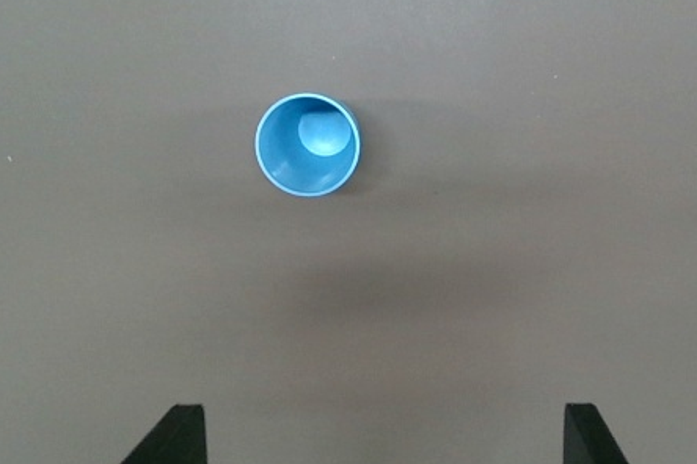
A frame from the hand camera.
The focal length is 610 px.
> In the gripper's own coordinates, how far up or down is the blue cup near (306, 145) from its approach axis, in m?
0.066 metres up
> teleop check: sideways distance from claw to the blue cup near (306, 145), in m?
0.099 metres to the left
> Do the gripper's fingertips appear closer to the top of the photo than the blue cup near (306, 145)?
no
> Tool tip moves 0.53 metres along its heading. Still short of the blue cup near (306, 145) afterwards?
no
